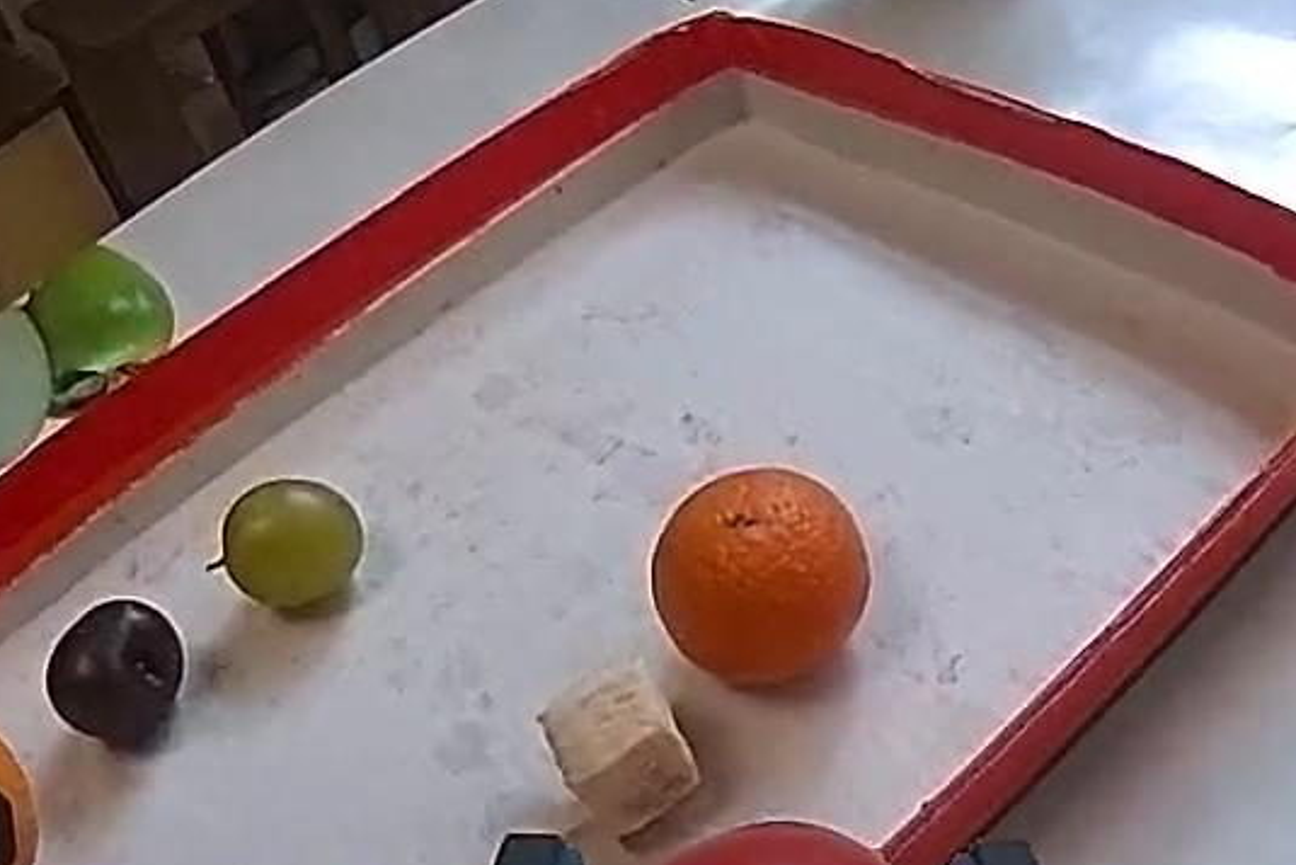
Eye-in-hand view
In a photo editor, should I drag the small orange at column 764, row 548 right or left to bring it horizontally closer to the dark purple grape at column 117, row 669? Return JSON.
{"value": "left"}
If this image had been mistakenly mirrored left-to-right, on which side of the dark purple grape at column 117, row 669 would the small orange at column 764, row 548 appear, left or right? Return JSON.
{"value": "left"}
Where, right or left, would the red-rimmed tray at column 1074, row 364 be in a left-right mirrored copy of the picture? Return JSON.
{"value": "left"}
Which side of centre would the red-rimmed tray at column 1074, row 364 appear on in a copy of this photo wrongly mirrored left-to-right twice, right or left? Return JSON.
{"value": "right"}
